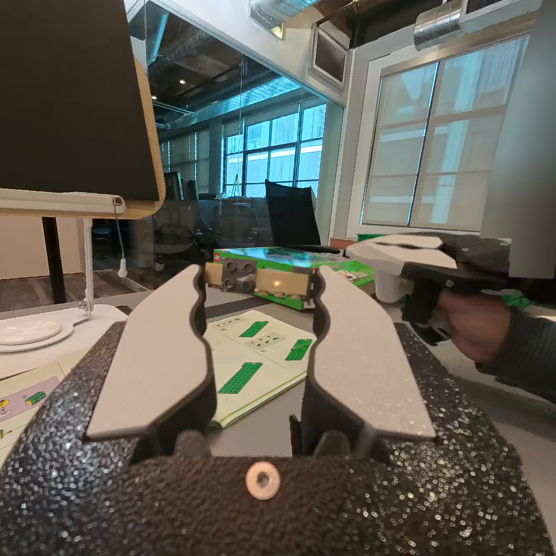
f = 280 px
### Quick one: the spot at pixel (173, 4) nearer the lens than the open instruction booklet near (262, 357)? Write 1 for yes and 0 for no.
0

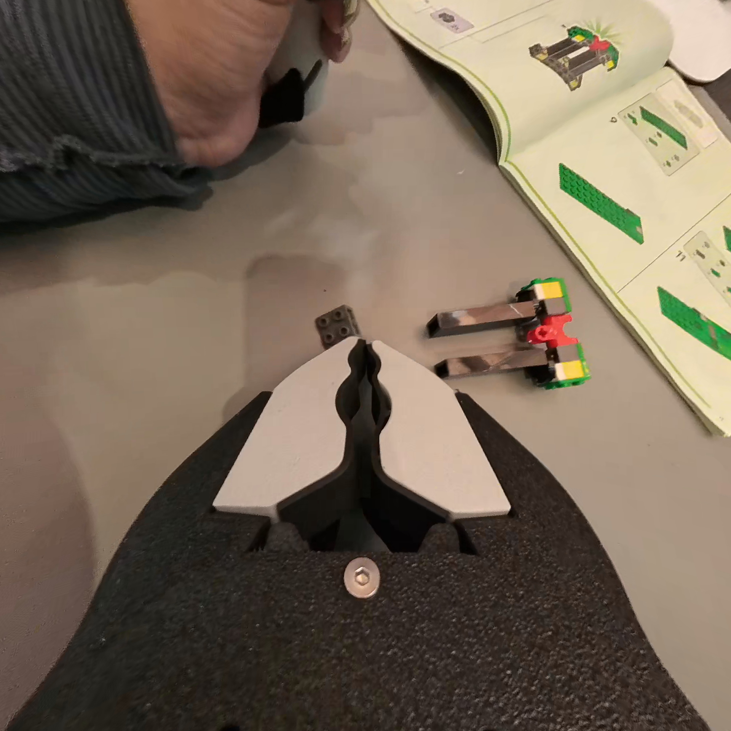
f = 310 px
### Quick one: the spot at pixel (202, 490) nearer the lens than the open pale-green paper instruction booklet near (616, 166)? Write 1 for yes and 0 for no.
1

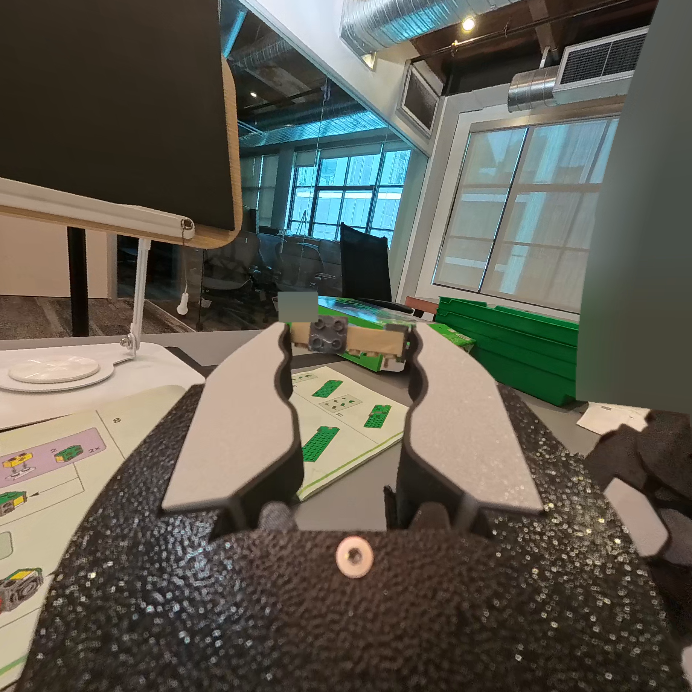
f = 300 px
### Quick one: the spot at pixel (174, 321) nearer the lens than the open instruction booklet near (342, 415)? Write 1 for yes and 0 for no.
0

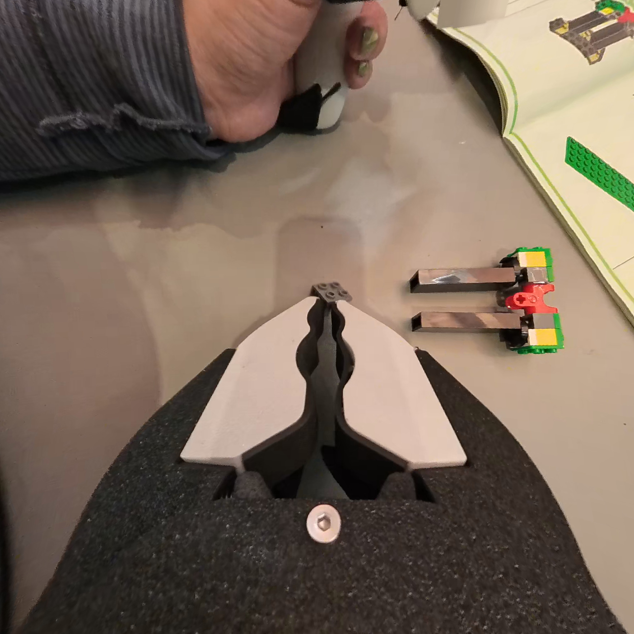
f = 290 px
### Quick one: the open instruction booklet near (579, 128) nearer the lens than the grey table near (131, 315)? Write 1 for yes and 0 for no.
0

